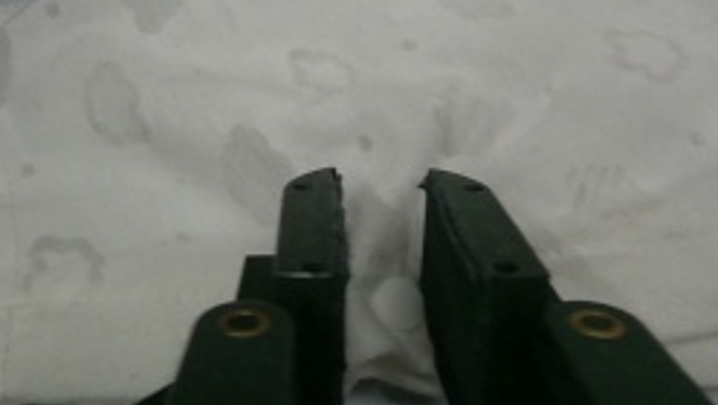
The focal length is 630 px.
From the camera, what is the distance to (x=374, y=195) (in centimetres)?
10.0

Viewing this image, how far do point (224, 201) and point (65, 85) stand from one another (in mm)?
48

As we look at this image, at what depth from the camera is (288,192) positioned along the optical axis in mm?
91

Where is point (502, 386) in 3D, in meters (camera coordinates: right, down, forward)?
(0.017, 0.022, 0.075)

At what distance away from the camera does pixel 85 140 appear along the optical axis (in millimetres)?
110

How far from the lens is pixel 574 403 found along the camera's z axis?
0.206ft

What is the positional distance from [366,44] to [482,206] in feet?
0.168

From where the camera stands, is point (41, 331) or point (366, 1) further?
point (366, 1)

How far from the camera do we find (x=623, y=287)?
93mm

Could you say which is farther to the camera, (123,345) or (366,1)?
(366,1)

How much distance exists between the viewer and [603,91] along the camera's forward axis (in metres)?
0.110

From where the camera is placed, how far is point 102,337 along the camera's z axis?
9.1 cm

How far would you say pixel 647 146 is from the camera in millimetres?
103

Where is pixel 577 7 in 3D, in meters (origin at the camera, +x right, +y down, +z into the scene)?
(0.047, -0.042, 0.136)

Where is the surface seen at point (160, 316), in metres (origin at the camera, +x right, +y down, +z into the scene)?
(-0.030, 0.017, 0.092)

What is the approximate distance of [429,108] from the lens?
0.110 metres

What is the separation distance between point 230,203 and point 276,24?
0.163 feet

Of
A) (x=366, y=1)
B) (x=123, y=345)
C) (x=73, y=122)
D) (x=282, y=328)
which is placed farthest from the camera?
(x=366, y=1)

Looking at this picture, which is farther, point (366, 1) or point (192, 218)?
point (366, 1)

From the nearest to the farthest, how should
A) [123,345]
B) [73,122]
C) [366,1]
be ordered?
[123,345]
[73,122]
[366,1]

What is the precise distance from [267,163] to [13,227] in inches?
1.66
